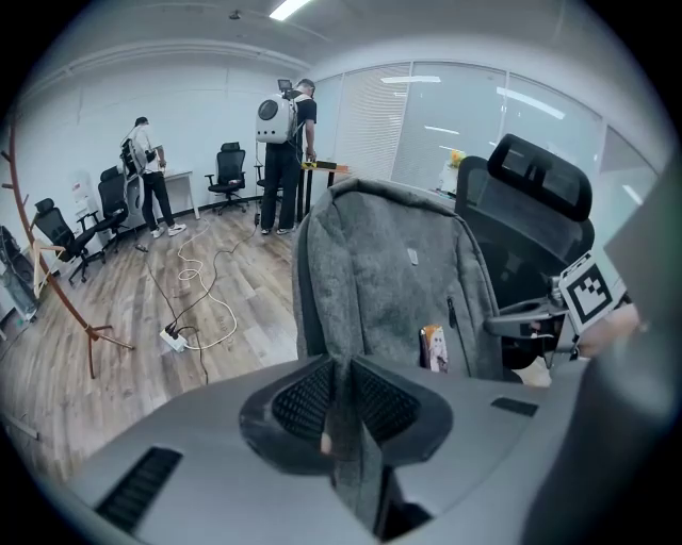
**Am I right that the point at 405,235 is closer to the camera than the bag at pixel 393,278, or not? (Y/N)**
N

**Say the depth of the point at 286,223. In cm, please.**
170.6 centimetres

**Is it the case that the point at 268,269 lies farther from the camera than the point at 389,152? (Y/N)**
N

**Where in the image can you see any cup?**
cup not visible

